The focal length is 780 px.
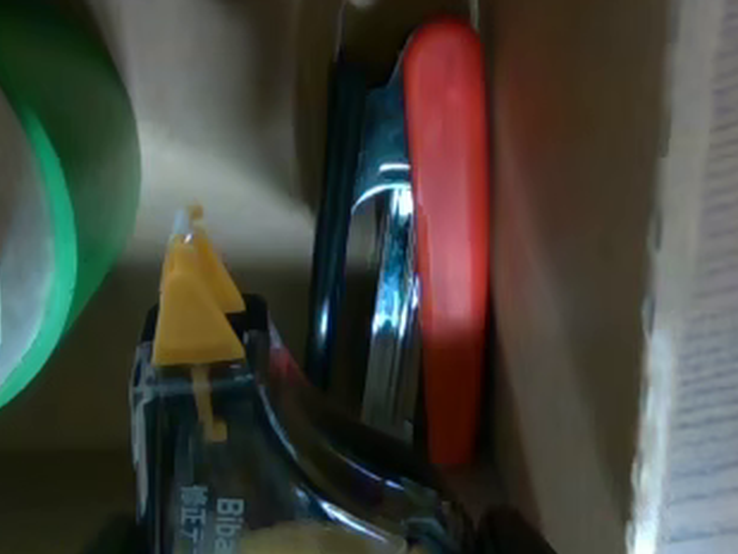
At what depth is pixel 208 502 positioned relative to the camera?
78 mm

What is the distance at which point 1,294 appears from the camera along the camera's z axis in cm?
10.7

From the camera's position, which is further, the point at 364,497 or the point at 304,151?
the point at 304,151

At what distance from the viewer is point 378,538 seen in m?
0.079

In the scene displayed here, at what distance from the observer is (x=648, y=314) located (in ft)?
0.285

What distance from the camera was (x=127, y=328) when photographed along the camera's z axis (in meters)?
0.191

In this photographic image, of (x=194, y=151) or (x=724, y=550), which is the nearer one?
(x=194, y=151)

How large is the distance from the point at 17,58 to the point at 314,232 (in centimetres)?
7.0

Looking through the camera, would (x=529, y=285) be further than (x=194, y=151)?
No

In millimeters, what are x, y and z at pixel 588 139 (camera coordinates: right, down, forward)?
(28, -18, 103)

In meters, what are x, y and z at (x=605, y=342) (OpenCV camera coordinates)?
(0.029, 0.008, 0.101)

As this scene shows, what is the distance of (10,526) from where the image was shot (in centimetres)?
17.9

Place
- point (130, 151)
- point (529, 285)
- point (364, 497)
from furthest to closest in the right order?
1. point (130, 151)
2. point (529, 285)
3. point (364, 497)

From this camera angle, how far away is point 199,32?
0.165m

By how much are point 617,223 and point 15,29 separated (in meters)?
0.106

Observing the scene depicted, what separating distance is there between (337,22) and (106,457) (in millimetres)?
126

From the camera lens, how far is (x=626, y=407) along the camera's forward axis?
3.72 inches

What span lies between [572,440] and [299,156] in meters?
0.091

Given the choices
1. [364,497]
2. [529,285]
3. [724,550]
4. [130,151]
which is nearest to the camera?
[364,497]

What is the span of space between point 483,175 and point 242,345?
9.4 cm

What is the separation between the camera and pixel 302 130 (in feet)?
0.572

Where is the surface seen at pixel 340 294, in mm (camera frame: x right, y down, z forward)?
(-7, 4, 175)

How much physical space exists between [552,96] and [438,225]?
0.161ft
